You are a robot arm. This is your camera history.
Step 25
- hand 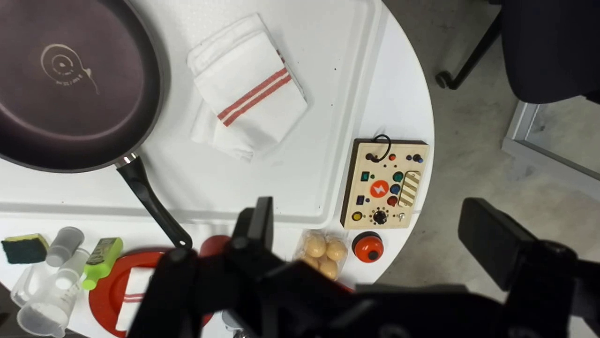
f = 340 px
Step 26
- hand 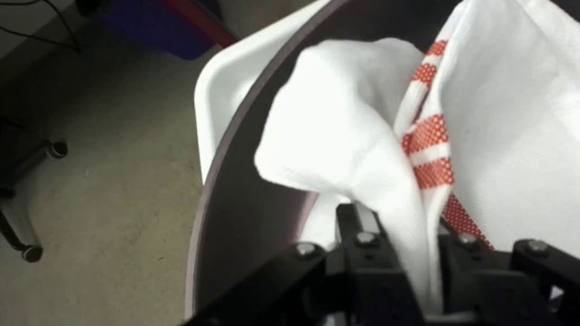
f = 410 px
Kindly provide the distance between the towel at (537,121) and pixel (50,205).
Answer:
Somewhere around 192.7 cm.
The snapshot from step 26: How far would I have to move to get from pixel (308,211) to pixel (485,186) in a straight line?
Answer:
Straight line: 10.6 cm.
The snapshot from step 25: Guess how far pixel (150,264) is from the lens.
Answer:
Approximately 67.8 cm.
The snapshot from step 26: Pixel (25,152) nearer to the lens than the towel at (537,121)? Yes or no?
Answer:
no
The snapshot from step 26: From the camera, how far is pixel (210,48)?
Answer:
Depth: 152.5 cm.
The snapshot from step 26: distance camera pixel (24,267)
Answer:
Depth: 174.4 cm.
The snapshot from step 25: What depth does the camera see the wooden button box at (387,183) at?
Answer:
Maybe 69.6 cm.
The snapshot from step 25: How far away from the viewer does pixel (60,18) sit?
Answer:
About 49.7 cm.
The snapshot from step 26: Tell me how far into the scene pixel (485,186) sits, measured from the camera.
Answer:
Maybe 17.8 cm.
